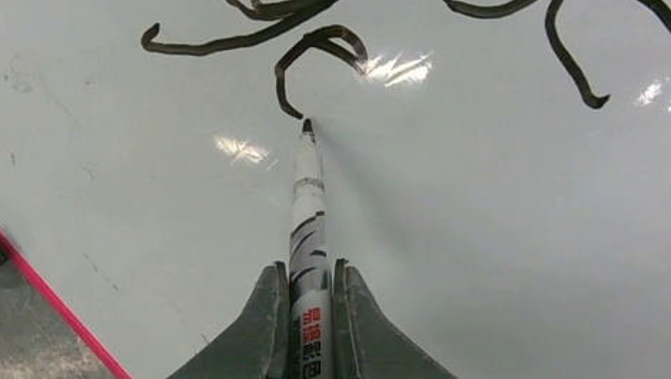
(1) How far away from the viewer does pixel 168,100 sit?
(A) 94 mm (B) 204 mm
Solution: (B)
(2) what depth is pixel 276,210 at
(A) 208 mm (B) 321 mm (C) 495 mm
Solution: (A)
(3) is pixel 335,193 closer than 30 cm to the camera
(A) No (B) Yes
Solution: (B)
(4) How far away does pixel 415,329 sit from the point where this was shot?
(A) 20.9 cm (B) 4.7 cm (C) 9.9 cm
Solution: (A)
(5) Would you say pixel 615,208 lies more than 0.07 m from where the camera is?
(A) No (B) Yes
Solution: (B)
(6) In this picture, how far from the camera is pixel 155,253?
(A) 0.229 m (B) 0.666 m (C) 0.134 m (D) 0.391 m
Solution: (A)
